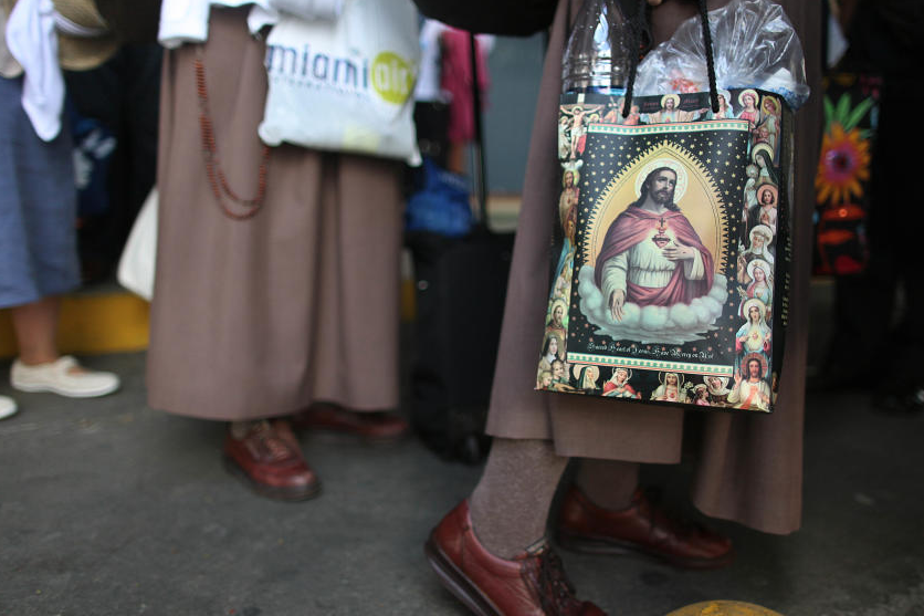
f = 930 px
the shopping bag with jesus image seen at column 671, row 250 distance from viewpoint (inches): 35.8
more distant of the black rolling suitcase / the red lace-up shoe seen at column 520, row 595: black rolling suitcase
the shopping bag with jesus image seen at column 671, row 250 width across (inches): 8.9
